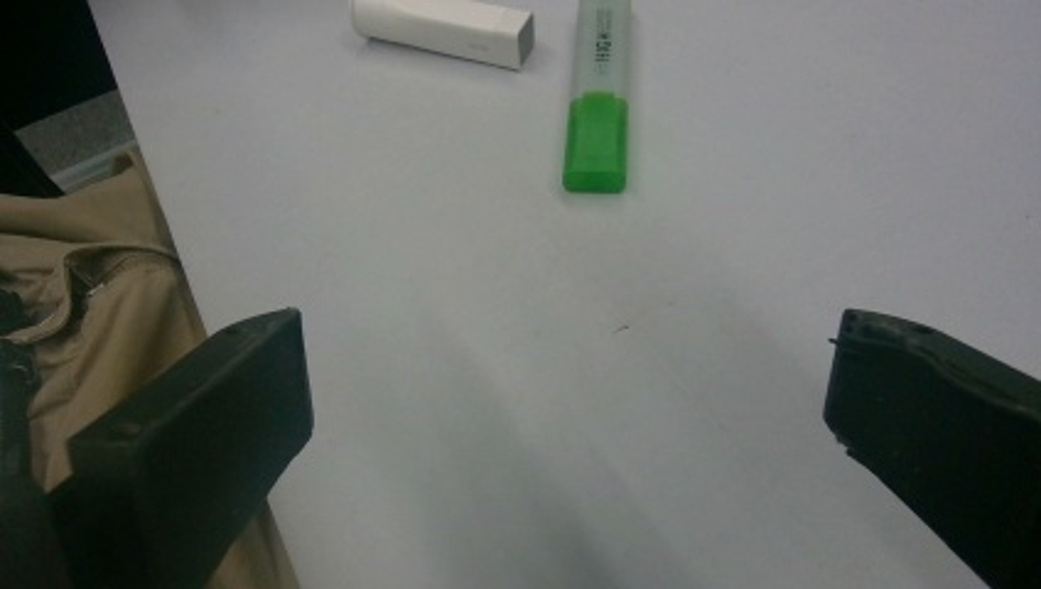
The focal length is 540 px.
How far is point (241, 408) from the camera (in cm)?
7.2
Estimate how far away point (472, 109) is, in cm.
23.8
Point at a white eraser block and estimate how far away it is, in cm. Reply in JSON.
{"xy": [479, 30], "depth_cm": 23.7}
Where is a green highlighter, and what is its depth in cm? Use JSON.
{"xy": [597, 116], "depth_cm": 20.7}
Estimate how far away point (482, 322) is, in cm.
18.1
